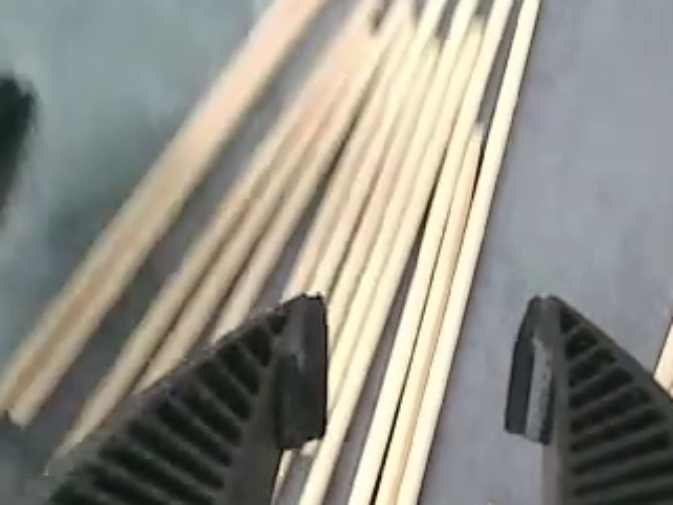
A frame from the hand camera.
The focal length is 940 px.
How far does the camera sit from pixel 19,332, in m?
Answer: About 0.288 m.
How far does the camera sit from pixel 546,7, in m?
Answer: About 0.302 m.
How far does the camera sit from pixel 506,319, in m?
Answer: About 0.283 m.
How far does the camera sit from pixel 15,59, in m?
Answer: About 0.304 m.
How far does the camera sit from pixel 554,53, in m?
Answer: About 0.299 m.
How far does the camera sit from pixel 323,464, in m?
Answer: About 0.272 m.
